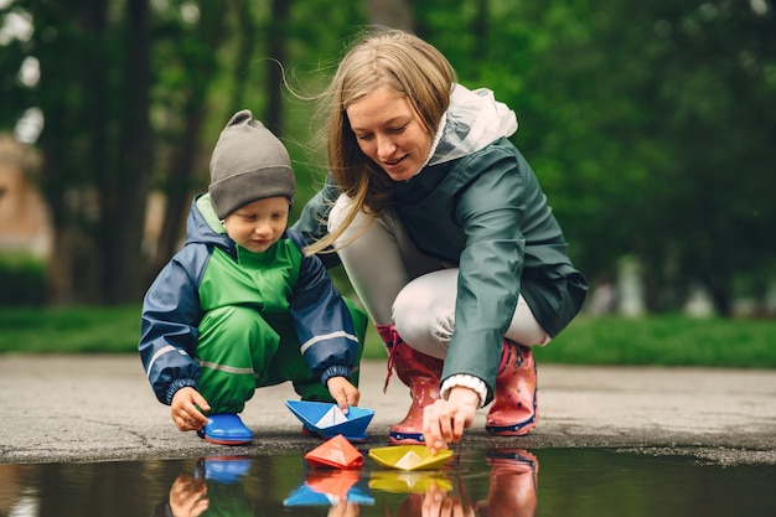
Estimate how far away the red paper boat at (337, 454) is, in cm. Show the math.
Opposite edges: (304, 455), (362, 465)
Real span ≈ 14.4 cm
Span in the image = √((362 - 304)² + (465 - 455)²) = 59 px
Focal length ≈ 1120 px
Depth = focal length × real span / span in the image = 1120 × 14.4 / 59 = 273.4 cm
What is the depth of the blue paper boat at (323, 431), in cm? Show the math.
Opposite edges: (285, 405), (374, 416)
Real span ≈ 25.5 cm
Span in the image = √((374 - 285)² + (416 - 405)²) = 90 px
Depth = focal length × real span / span in the image = 1120 × 25.5 / 90 = 317.3 cm
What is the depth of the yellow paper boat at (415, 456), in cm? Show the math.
Opposite edges: (368, 455), (452, 455)
Real span ≈ 20.5 cm
Span in the image = 452 - 368 = 84 px
Depth = focal length × real span / span in the image = 1120 × 20.5 / 84 = 273.3 cm
